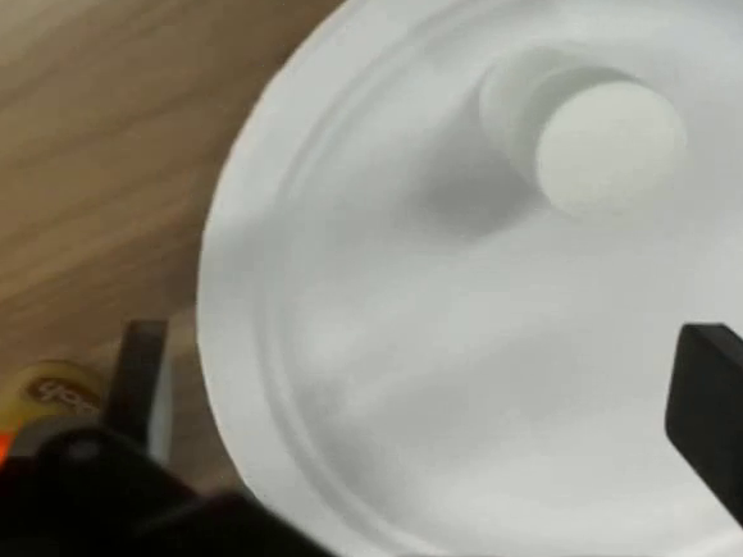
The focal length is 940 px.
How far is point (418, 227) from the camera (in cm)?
26.2
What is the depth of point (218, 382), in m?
0.260
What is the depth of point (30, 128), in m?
0.253
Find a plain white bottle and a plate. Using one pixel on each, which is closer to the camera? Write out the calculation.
Plain white bottle: pixel (577, 132), depth ≈ 19.8 cm
Plate: pixel (513, 400), depth ≈ 28.2 cm
Compare the depths: 19.8 < 28.2
Answer: plain white bottle
